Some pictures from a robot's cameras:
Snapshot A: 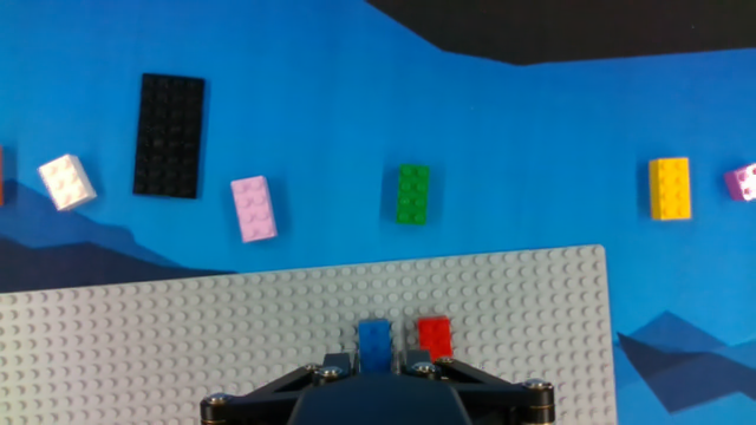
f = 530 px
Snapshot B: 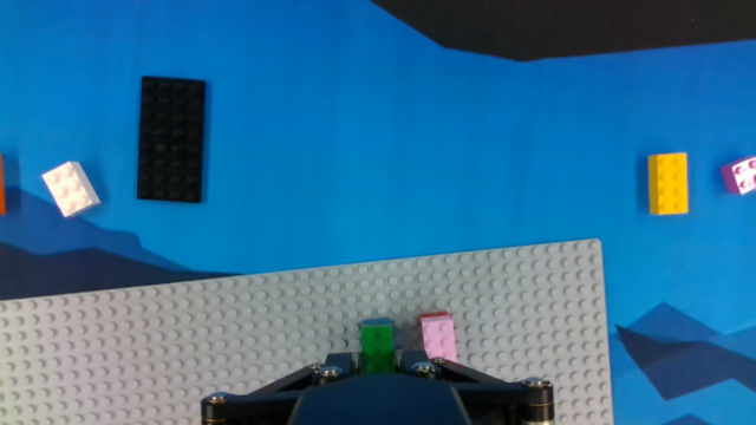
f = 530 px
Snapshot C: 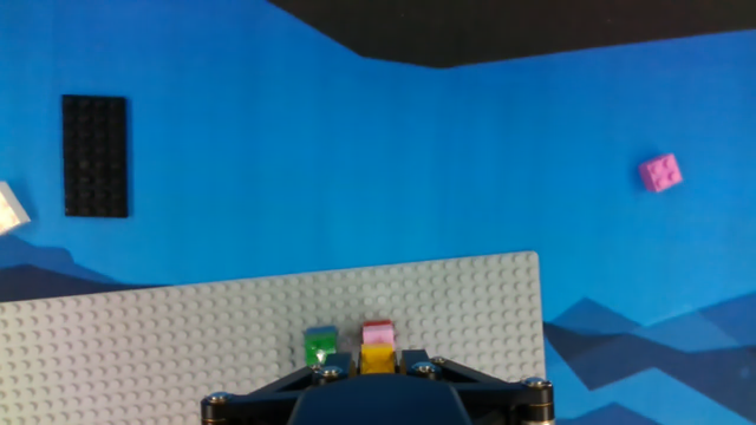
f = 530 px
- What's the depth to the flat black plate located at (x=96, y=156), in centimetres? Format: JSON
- {"estimate_cm": 28.3}
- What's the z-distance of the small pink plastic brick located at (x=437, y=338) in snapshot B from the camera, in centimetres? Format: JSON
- {"estimate_cm": 27.9}
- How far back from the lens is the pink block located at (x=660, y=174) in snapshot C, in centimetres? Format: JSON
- {"estimate_cm": 29.9}
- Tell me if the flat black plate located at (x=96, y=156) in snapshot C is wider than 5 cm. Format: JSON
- {"estimate": false}
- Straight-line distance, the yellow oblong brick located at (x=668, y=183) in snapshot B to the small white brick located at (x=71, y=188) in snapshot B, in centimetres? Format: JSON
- {"estimate_cm": 31.3}
